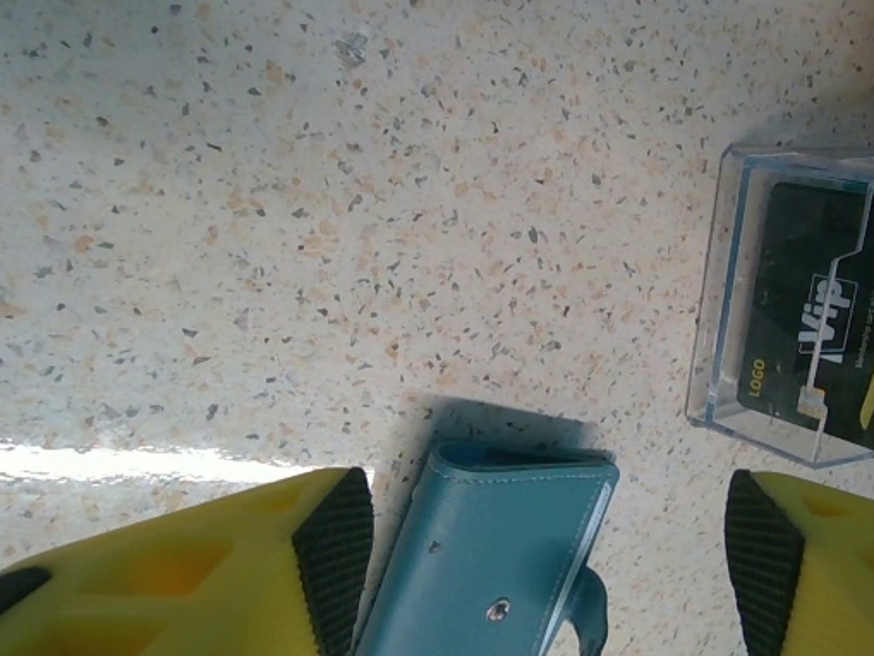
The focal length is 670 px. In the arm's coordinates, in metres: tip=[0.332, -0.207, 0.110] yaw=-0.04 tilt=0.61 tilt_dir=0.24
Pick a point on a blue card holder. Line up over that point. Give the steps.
Blue card holder: at (488, 572)
Going straight down, the gripper lands at: (337, 292)
Error right in the picture ~ 0.033 m
Error up in the picture ~ -0.094 m
Picture right, in the arm's axes = (cos(yaw), sin(yaw)) = (cos(-0.04), sin(-0.04)) = (0.999, -0.040)
Picture up, in the arm's axes = (-sin(yaw), cos(yaw)) = (0.040, 0.999)
Move = error right * picture right + error up * picture up = 0.033 * (0.999, -0.040) + (-0.094) * (0.040, 0.999) = (0.029, -0.095) m
Target = tip + move = (0.332, -0.207) + (0.029, -0.095) = (0.361, -0.302) m
Length of the move = sqrt(0.029**2 + (-0.095)**2) = 0.099 m
Lined up before the move (within 0.02 m)? 0.099 >= 0.02, so no
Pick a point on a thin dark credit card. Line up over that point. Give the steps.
Thin dark credit card: at (811, 224)
Going straight down, the gripper lands at: (337, 292)
Error right in the picture ~ 0.156 m
Error up in the picture ~ 0.001 m
Picture right, in the arm's axes = (cos(yaw), sin(yaw)) = (cos(-0.04), sin(-0.04)) = (0.999, -0.040)
Picture up, in the arm's axes = (-sin(yaw), cos(yaw)) = (0.040, 0.999)
Move = error right * picture right + error up * picture up = 0.156 * (0.999, -0.040) + 0.001 * (0.040, 0.999) = (0.156, -0.005) m
Target = tip + move = (0.332, -0.207) + (0.156, -0.005) = (0.488, -0.212) m
Length of the move = sqrt(0.156**2 + (-0.005)**2) = 0.156 m
Lined up before the move (within 0.02 m)? 0.156 >= 0.02, so no
